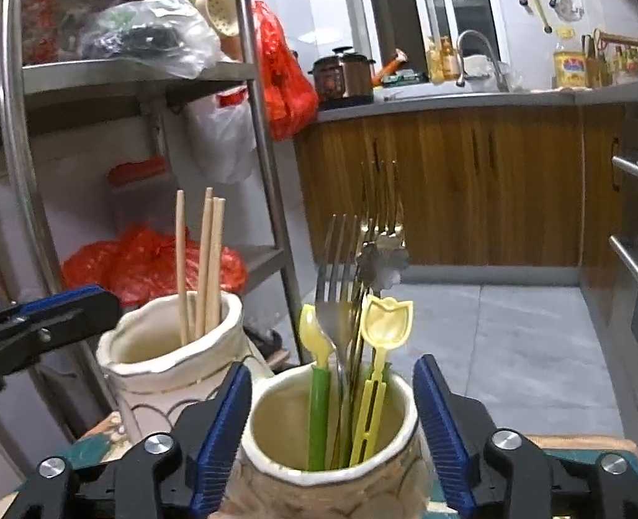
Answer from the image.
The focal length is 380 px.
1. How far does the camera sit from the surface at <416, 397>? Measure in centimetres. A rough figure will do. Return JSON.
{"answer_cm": 11}
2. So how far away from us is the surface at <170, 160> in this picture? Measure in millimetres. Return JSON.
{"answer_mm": 1033}
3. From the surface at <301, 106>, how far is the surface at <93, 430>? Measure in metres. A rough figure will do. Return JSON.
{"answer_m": 1.33}
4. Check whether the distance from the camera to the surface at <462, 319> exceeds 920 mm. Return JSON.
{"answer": true}
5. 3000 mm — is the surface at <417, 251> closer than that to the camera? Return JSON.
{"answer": true}
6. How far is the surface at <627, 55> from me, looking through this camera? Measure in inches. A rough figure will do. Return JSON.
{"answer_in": 41}
